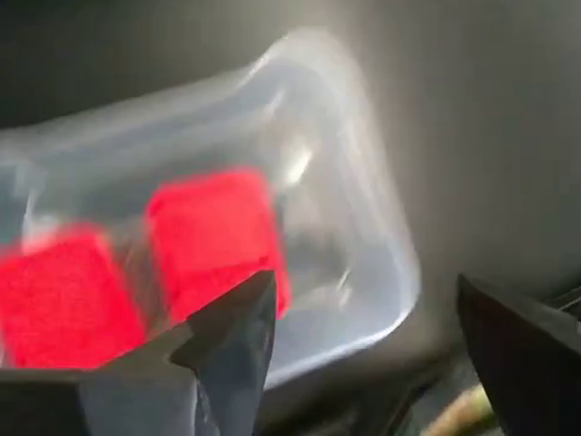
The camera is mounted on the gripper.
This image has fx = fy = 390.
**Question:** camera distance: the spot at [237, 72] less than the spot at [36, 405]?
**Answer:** no

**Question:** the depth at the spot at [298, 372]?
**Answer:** 26 cm

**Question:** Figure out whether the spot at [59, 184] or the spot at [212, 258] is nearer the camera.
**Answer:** the spot at [212, 258]

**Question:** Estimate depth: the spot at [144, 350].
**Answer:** 7 cm

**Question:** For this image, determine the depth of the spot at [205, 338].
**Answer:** 7 cm

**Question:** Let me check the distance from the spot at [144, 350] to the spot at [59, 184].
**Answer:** 22 cm

